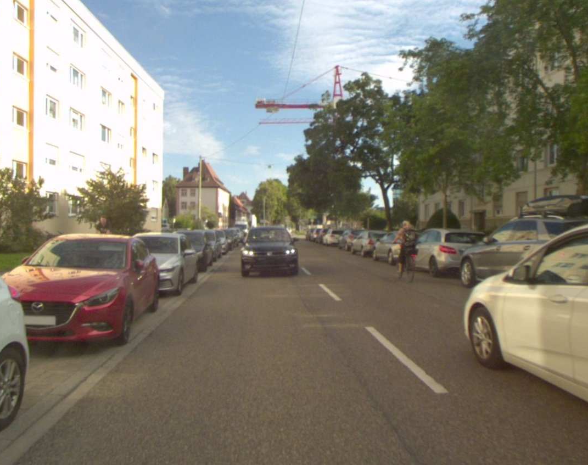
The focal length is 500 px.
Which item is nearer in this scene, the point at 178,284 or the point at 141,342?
the point at 141,342

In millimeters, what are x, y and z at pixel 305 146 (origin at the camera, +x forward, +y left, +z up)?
(42113, -757, 7171)

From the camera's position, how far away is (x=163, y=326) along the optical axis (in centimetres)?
856

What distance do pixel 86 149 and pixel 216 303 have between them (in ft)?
84.4

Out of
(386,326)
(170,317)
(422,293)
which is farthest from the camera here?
(422,293)

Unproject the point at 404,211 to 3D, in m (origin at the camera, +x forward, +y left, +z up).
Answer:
(81.22, -17.15, 3.44)

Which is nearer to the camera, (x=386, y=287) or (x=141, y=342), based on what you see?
(x=141, y=342)

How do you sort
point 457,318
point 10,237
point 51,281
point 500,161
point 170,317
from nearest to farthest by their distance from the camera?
point 51,281 → point 457,318 → point 170,317 → point 500,161 → point 10,237

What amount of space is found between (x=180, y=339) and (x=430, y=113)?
2337cm

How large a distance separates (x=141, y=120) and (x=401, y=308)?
4007 centimetres

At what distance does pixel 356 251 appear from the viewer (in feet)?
95.6

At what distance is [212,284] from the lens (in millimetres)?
14796

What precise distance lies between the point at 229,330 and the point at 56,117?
84.4 ft

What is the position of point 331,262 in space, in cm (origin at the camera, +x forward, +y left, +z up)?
(2236, -153, -131)

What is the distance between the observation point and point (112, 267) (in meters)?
8.96

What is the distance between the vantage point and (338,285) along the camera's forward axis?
45.4 feet

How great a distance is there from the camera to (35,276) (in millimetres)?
6768

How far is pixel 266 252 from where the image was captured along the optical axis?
1659cm

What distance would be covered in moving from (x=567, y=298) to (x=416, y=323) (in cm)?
492

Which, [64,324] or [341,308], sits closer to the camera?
[64,324]

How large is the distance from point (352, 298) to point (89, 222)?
2097cm

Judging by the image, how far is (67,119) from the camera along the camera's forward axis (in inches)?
1164

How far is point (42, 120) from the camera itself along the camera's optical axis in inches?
1042
